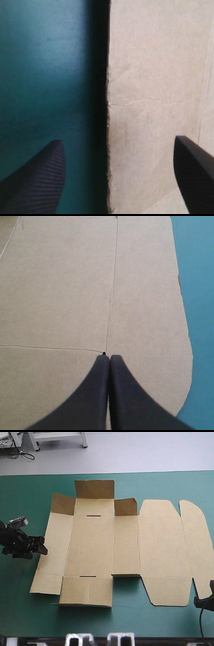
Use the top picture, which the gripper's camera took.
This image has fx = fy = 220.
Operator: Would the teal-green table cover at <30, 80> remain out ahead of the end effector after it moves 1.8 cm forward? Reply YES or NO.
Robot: YES.
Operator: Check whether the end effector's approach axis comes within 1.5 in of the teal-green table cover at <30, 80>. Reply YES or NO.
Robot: NO.
